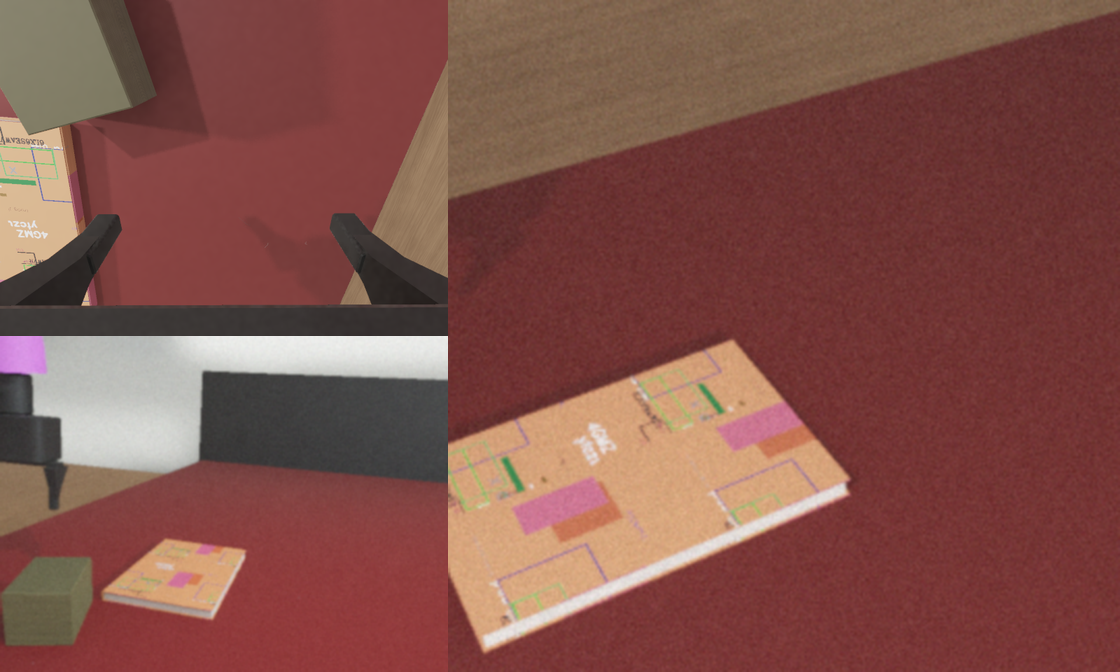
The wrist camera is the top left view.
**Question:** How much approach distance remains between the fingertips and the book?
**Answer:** 8.7 cm

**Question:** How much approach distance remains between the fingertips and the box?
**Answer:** 4.6 cm

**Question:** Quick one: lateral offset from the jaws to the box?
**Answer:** left: 7.8 cm

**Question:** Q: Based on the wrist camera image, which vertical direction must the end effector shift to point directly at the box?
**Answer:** up

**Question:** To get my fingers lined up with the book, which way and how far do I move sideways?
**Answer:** left: 15.5 cm

